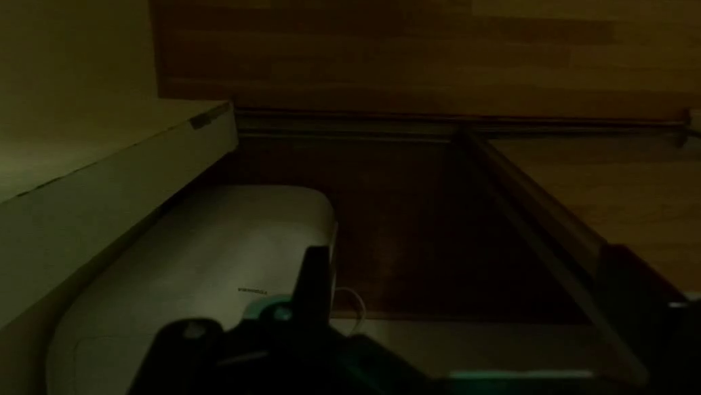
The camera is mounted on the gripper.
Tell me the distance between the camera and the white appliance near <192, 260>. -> 796mm
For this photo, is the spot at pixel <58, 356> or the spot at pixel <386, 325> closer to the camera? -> The spot at pixel <58, 356>
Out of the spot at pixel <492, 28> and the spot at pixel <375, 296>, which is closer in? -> The spot at pixel <492, 28>
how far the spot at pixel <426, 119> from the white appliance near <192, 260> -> 596mm
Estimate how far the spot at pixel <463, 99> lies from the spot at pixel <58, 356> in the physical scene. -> 886mm
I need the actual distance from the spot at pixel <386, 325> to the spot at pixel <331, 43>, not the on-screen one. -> 718mm
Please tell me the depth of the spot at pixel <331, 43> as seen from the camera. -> 1073mm
